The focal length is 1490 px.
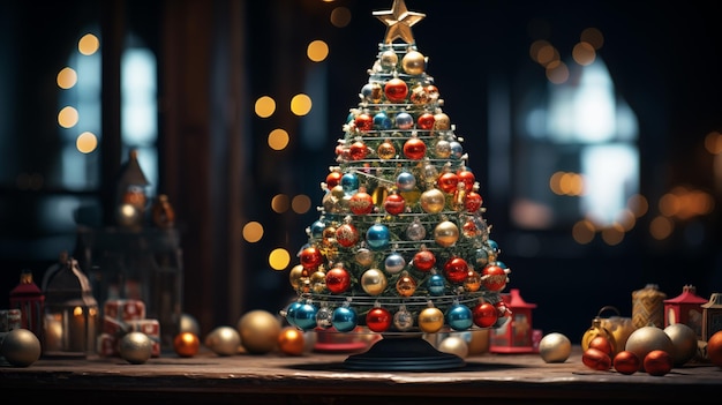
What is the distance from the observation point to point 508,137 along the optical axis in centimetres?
955

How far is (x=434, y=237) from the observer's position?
4.46 meters

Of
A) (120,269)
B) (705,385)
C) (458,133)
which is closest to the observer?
(705,385)

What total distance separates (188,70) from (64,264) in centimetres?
150

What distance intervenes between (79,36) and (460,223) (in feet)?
9.28

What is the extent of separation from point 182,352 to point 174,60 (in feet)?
5.68

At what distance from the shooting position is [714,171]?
9359 millimetres

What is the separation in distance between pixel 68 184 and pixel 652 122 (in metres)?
4.37

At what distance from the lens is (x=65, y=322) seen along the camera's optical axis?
5.01 metres

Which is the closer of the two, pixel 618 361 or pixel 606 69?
pixel 618 361

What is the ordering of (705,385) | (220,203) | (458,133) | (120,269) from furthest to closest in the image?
(458,133) > (220,203) > (120,269) > (705,385)

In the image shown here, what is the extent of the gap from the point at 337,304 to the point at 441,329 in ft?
1.05

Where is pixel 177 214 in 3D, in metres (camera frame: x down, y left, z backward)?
(0.05, 0.77, -6.25)

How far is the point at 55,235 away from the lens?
6559 mm

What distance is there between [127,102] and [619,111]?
12.4 ft

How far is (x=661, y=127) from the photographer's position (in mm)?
9523

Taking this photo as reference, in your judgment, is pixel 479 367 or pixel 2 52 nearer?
pixel 479 367

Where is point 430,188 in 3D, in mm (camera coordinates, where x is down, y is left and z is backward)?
(-42, -210, -4496)

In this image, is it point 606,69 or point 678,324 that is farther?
point 606,69

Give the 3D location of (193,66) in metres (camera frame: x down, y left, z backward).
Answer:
(-0.58, 0.71, -6.31)

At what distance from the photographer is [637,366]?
429 centimetres

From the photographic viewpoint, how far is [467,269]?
443cm

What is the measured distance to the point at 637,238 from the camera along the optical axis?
9.44 m
